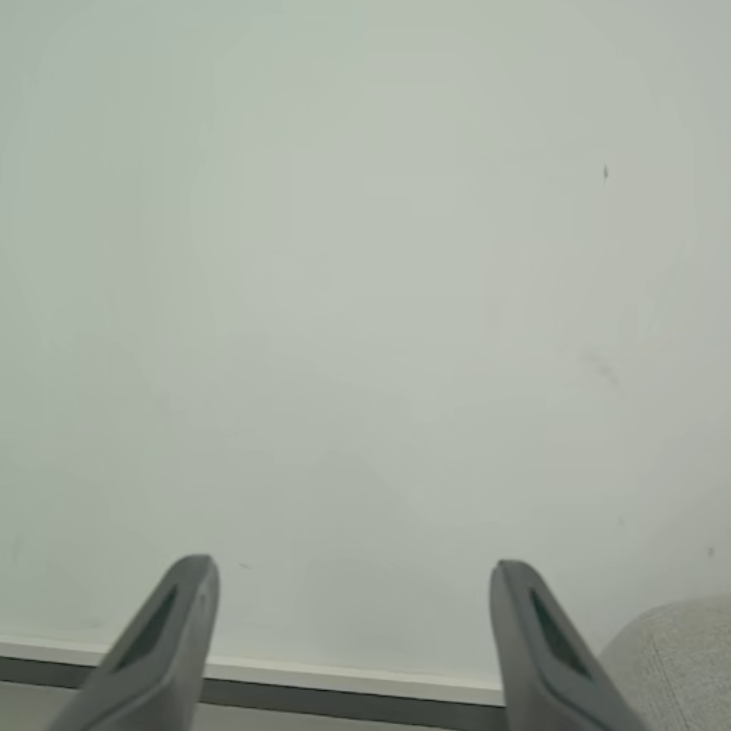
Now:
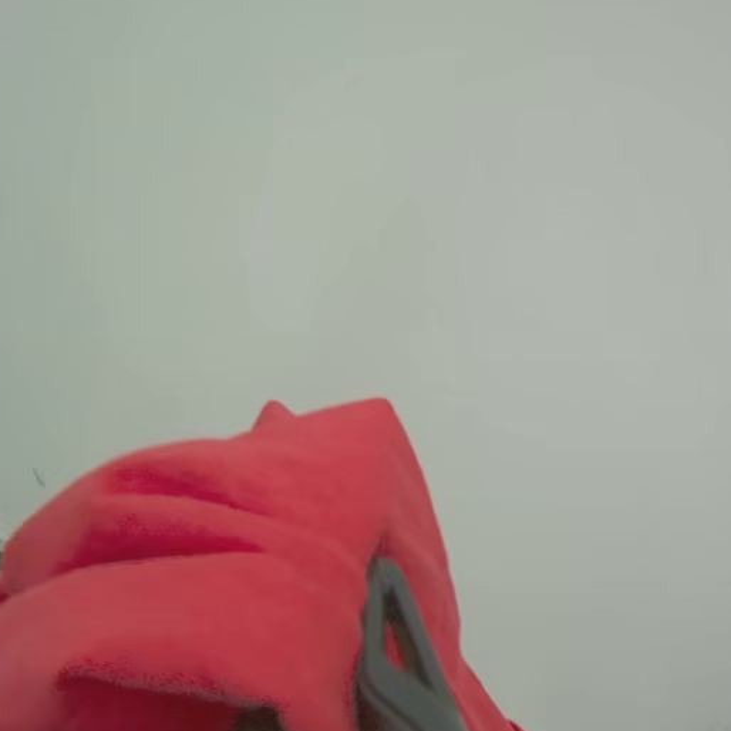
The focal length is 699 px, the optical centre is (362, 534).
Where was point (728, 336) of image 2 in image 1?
[408, 261]
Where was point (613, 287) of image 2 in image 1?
[309, 240]
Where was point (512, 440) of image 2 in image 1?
[266, 389]
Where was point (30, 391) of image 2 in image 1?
out of view
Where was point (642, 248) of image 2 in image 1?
[322, 202]
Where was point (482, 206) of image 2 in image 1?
[184, 191]
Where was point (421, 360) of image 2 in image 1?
[169, 336]
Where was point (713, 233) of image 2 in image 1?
[372, 180]
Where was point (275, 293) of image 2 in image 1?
[19, 304]
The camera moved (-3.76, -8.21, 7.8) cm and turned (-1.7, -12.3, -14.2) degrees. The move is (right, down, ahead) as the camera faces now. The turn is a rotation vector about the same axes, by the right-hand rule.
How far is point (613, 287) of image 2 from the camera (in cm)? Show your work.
Match in image 1: (309, 240)
Lens distortion: small
Without the rotation = (309, 240) rotated by (1.7, 12.3, 14.2) degrees = (538, 225)
Shift in x = 538 − 613 = -75 px
Pixels from centre = 538 − 362 = 176 px
Depth = (focal length × move right − pixels from centre × move ahead) ÷ shift = (699 × (-3.76) − 176 × 7.8) ÷ (-75) = (-2628.24 − 1372.8) ÷ (-75) = -4001.04 ÷ (-75) = 53.3 cm
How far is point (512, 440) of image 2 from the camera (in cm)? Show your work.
Match in image 1: (266, 389)
Lens distortion: small
Without the rotation = (266, 389) rotated by (1.7, 12.3, 14.2) degrees = (456, 367)
Shift in y = 367 − 440 = -73 px
Pixels from centre = 367 − 534 = -167 px
Depth = (focal length × move down − pixels from centre × move ahead) ÷ shift = (699 × (-8.21) − (-167) × 7.8) ÷ (-73) = (-5738.79 − (-1302.6)) ÷ (-73) = -4436.19 ÷ (-73) = 60.8 cm
